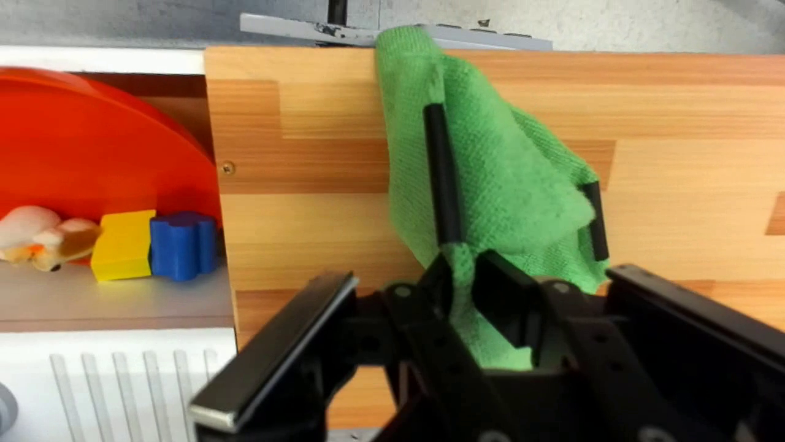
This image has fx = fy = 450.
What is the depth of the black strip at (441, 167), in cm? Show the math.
Actual span ~ 5.2 cm
Endpoints: (435, 104), (450, 242)
Apparent span = sqrt((450 - 435)**2 + (242 - 104)**2) = 139 px
Depth = focal length * actual span / apparent span = 450 * 5.2 / 139 = 16.8 cm
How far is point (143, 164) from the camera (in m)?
0.309
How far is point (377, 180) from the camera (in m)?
0.251
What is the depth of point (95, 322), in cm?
28.4
